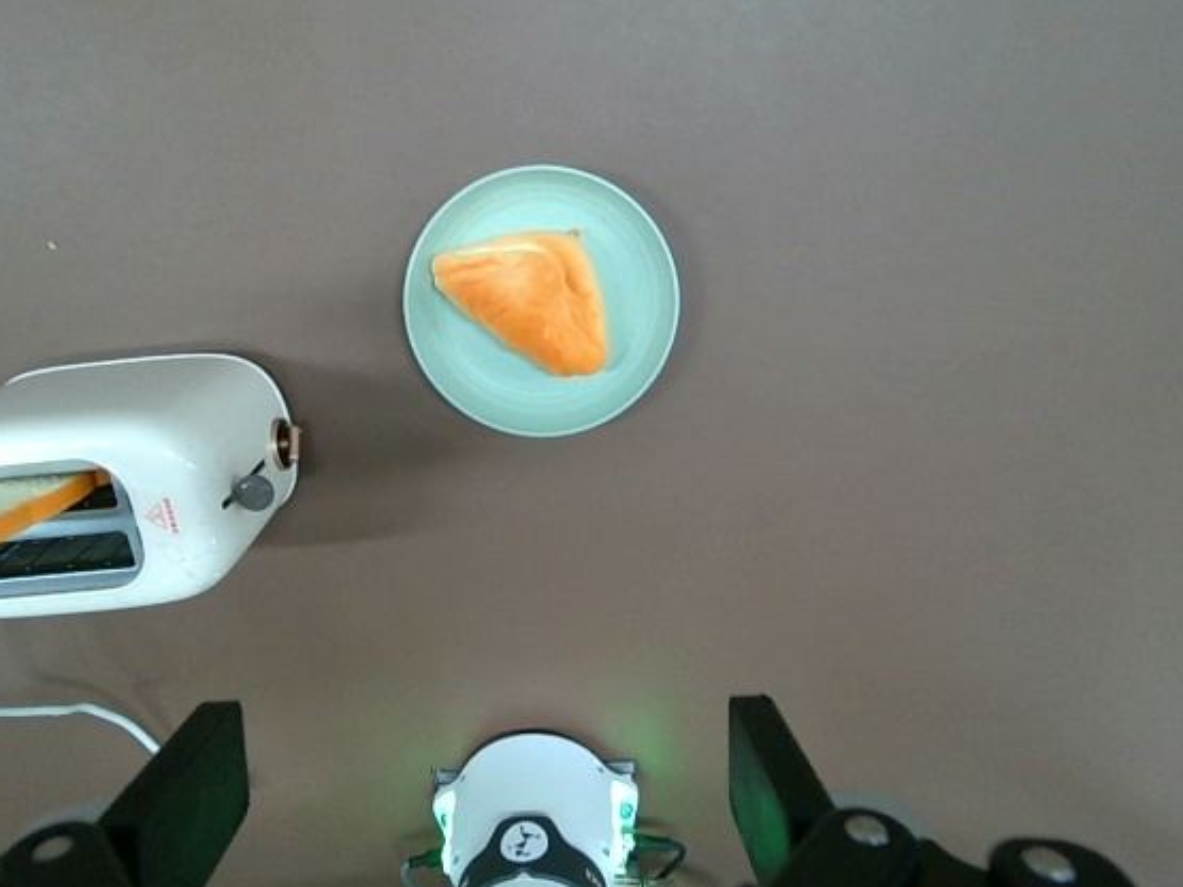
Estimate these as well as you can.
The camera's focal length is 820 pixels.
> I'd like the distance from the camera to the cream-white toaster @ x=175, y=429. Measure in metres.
~0.50 metres
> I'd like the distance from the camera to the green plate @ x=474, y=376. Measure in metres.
~0.63 metres
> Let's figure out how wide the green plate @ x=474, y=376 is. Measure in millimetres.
~202 millimetres
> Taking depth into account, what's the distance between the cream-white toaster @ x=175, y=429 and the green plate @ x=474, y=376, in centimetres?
~22 centimetres
